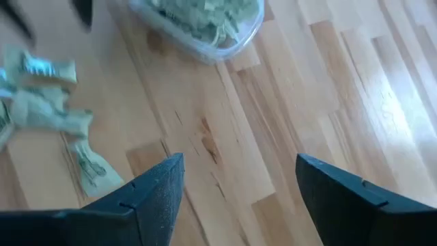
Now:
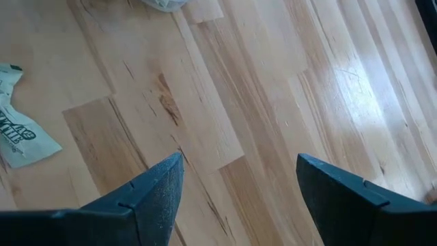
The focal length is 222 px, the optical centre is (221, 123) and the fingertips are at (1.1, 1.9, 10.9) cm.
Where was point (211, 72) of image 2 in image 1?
[247, 115]
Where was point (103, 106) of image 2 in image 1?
[156, 147]
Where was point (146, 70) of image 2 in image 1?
[192, 115]
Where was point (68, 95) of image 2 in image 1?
[129, 137]
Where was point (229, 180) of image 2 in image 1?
[261, 214]
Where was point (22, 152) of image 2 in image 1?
[96, 185]
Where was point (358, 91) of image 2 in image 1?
[392, 129]
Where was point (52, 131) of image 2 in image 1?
[118, 169]
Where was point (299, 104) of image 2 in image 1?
[330, 143]
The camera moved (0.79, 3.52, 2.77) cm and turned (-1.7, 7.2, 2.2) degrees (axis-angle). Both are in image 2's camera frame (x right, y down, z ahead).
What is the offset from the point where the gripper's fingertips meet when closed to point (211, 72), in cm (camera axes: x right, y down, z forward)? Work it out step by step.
Same point in image 1: (247, 115)
Lens distortion: small
Without the rotation = (247, 115) rotated by (1.7, -7.2, -2.2) degrees = (219, 108)
Parallax in y = 108 - 72 = 36 px
Pixels from centre = 108 - 123 = -15 px
Depth = (focal length × move down - pixels from centre × move ahead) / parallax = (222 × 3.52 - (-15) × 2.77) / 36 = (781.44 - (-41.55)) / 36 = 822.99 / 36 = 22.9 cm
Right of the camera = (x - centre x) × depth / focal length = (211 - 221) × 22.9 / 222 = -1.0 cm
Down from the camera = (y - centre y) × depth / focal length = (72 - 123) × 22.9 / 222 = -5.3 cm
From the fingertips = (right, down, depth) - fingertips = (-1.0, -5.3, 22.9) - (1.1, 1.9, 10.9) = (-2.1, -7.2, 12.0) cm
Between the fingers? no
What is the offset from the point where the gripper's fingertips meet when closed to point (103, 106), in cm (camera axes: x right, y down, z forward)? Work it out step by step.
Same point in image 1: (156, 147)
Lens distortion: small
Without the rotation = (156, 147) rotated by (1.7, -7.2, -2.2) degrees = (126, 144)
Parallax in y = 144 - 106 = 38 px
Pixels from centre = 144 - 123 = 21 px
Depth = (focal length × move down - pixels from centre × move ahead) / parallax = (222 × 3.52 - 21 × 2.77) / 38 = (781.44 - 58.17) / 38 = 723.27 / 38 = 19.0 cm
Right of the camera = (x - centre x) × depth / focal length = (103 - 221) × 19.0 / 222 = -10.1 cm
Down from the camera = (y - centre y) × depth / focal length = (106 - 123) × 19.0 / 222 = -1.5 cm
From the fingertips = (right, down, depth) - fingertips = (-10.1, -1.5, 19.0) - (1.1, 1.9, 10.9) = (-11.2, -3.4, 8.1) cm
Between the fingers? no
